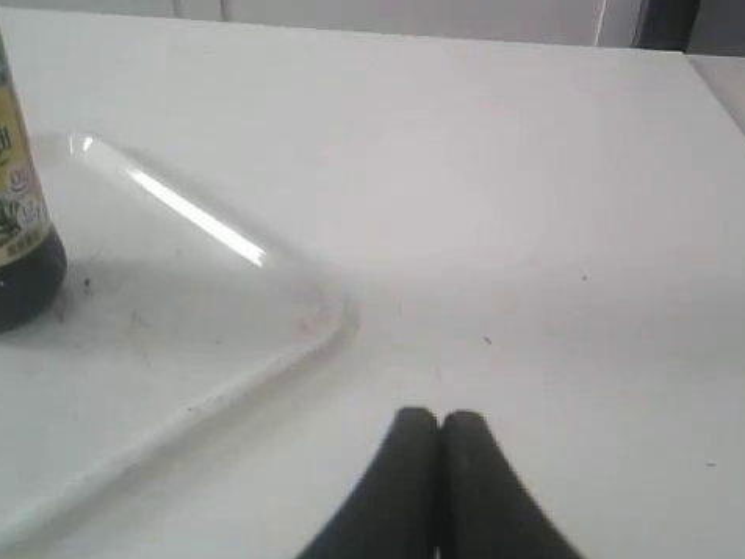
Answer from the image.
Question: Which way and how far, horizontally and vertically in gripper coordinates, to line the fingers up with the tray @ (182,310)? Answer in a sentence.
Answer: The gripper should go 120 millimetres left and 80 millimetres down.

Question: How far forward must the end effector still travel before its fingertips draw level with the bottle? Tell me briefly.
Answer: 208 millimetres forward.

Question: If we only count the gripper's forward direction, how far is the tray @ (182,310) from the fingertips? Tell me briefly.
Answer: Close to 242 millimetres.

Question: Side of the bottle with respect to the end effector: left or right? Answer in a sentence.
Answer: That's left.

